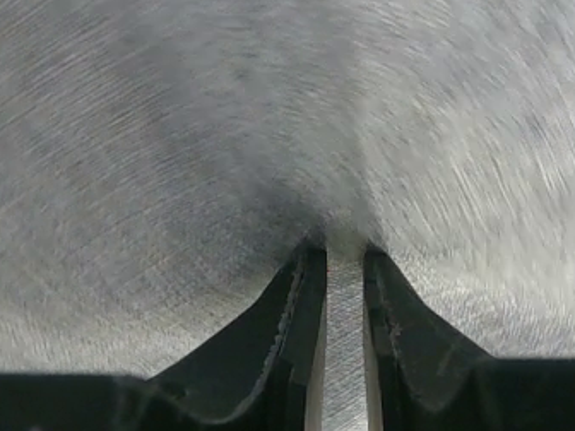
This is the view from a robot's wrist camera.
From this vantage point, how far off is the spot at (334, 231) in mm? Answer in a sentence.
I'd estimate 145 millimetres.
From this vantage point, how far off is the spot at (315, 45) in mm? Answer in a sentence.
I'd estimate 121 millimetres.
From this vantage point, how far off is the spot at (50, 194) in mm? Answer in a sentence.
I'd estimate 125 millimetres.
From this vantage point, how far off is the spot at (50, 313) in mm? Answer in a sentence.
I'd estimate 140 millimetres.
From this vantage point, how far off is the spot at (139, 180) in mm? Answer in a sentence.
I'd estimate 127 millimetres.
